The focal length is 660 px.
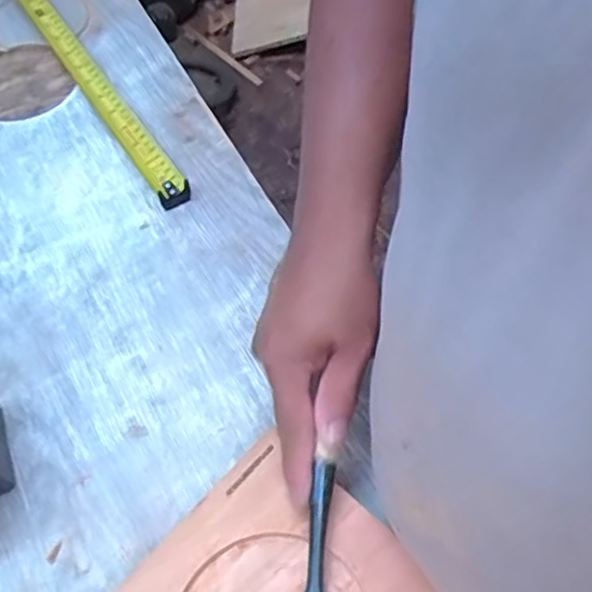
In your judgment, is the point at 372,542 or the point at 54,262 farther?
the point at 54,262

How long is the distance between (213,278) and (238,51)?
5.298ft

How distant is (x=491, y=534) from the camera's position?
25.0 centimetres

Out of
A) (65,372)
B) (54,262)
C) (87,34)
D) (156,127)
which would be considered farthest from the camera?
(87,34)

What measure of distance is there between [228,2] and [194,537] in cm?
207.3

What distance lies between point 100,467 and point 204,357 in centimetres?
10.4

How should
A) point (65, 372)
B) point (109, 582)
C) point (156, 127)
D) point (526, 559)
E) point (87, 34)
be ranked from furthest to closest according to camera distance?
point (87, 34) → point (156, 127) → point (65, 372) → point (109, 582) → point (526, 559)

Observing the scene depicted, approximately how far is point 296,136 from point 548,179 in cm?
167.2

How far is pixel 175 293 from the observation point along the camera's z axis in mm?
521

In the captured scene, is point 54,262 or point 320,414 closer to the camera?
point 320,414

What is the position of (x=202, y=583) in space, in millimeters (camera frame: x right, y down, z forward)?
(-53, 164, 381)

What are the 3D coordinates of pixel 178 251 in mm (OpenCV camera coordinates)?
(-96, -37, 540)

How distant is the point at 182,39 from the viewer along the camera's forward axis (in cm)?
203.2

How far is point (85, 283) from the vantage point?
526 mm

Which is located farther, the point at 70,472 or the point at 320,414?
the point at 70,472

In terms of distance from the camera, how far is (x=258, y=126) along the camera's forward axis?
5.958ft

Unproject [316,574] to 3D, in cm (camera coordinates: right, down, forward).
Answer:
(1.2, 15.4, 36.8)

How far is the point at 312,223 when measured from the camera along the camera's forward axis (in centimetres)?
37.6

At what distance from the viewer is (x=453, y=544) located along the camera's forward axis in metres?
0.277

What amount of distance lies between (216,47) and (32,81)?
1.438 m

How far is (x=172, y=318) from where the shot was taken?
50.9 centimetres

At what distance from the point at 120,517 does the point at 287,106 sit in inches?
61.31

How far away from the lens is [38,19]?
681 millimetres
